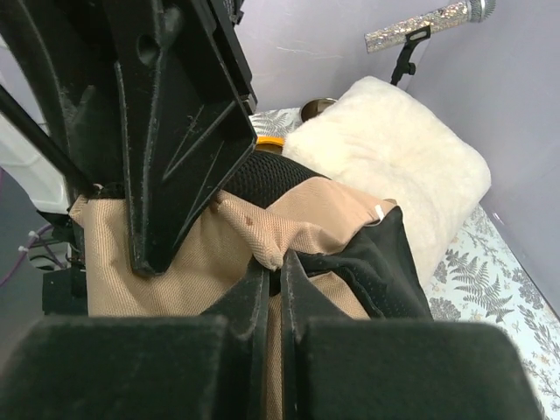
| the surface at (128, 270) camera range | 13cm |
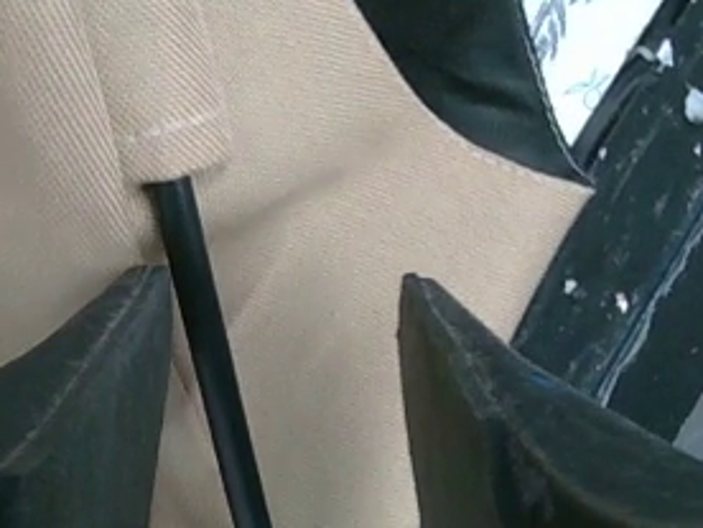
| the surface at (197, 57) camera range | 14cm |
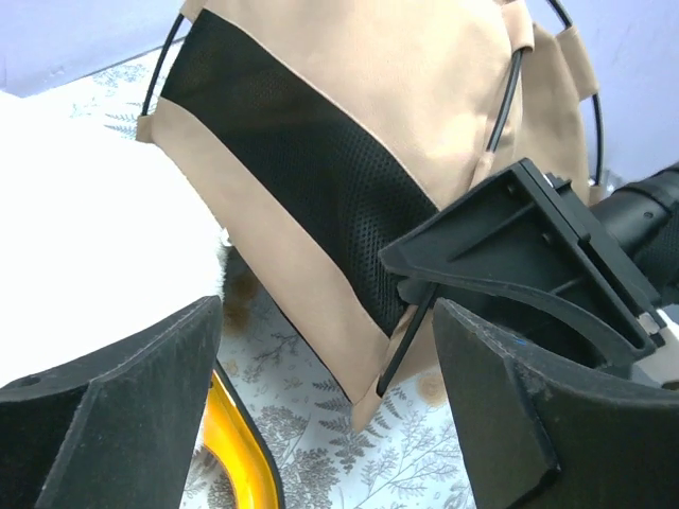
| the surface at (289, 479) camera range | 37cm |
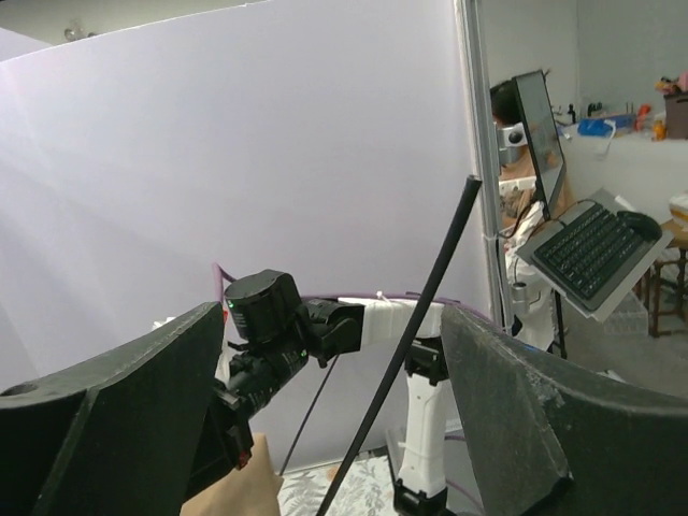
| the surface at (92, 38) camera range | 69cm |
